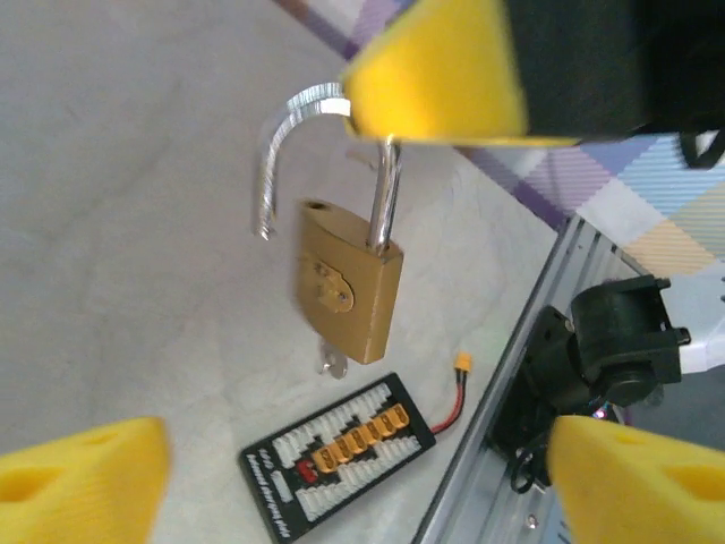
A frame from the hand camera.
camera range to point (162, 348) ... 13.0 inches
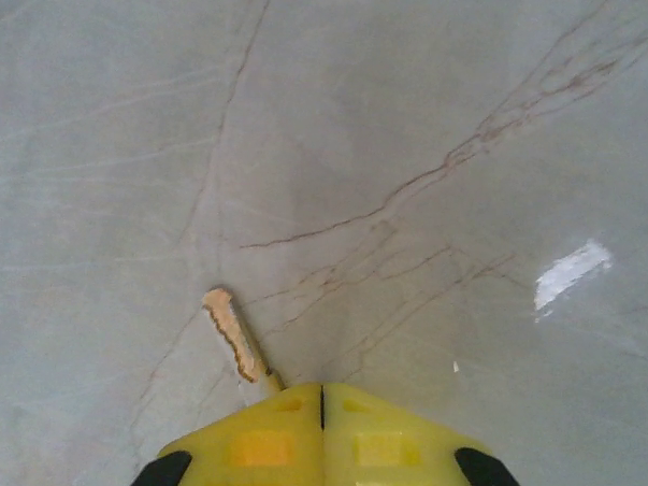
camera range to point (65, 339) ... 4.1 inches
